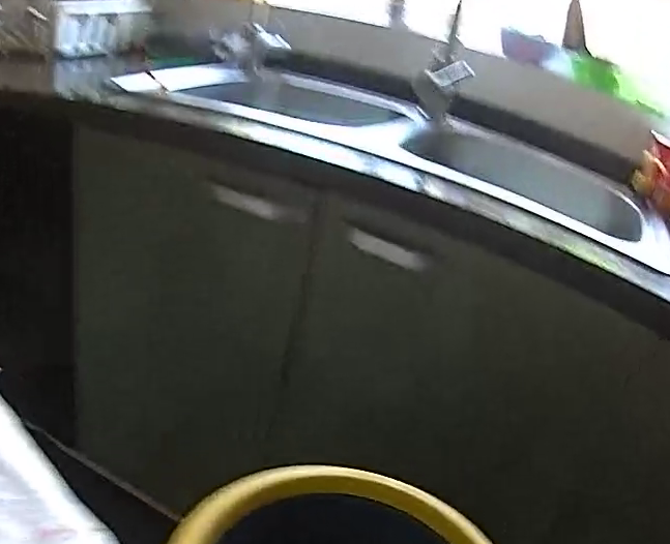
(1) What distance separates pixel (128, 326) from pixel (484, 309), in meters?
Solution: About 0.545 m
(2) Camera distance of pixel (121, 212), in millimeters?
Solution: About 873 mm
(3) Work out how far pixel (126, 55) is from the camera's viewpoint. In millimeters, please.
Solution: About 1245 mm
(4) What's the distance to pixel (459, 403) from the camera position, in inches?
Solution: About 29.0 in
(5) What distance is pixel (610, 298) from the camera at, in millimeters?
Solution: About 617 mm
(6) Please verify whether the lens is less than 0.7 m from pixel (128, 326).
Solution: No
